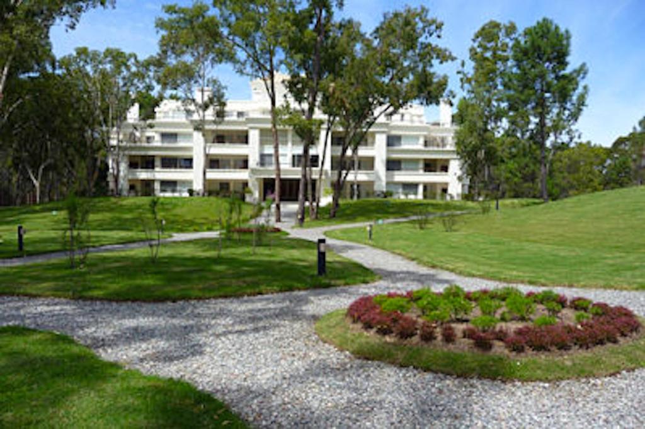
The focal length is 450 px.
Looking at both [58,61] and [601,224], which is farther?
[58,61]

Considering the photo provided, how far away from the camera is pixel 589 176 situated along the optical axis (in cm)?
5978

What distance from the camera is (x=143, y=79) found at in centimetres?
4094

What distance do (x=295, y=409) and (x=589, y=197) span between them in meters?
35.3

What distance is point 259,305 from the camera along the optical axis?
877 cm

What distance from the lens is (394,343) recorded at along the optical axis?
599 centimetres

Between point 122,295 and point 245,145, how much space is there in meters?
40.9

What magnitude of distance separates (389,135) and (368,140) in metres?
3.68

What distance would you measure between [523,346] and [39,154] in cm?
5296

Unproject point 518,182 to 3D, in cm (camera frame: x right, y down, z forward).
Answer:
(2707, -445, 6172)

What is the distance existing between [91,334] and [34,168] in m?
51.3

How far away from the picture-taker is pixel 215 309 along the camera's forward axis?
8328mm

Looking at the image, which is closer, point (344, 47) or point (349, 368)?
point (349, 368)

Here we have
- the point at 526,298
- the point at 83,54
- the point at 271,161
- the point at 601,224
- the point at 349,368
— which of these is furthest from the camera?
the point at 271,161

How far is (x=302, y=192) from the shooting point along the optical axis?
30859 millimetres

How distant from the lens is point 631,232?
67.6 ft

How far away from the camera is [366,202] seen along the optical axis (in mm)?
42656

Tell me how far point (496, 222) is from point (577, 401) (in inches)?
985

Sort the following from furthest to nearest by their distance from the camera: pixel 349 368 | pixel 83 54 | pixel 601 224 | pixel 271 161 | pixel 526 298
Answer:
1. pixel 271 161
2. pixel 83 54
3. pixel 601 224
4. pixel 526 298
5. pixel 349 368

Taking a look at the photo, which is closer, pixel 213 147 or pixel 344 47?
pixel 344 47

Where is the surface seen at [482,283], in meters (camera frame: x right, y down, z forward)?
(4.08, 1.75, 11.39)

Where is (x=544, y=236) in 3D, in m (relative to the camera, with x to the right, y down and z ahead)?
(10.81, 1.07, 21.70)

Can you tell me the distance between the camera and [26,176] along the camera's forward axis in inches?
2124
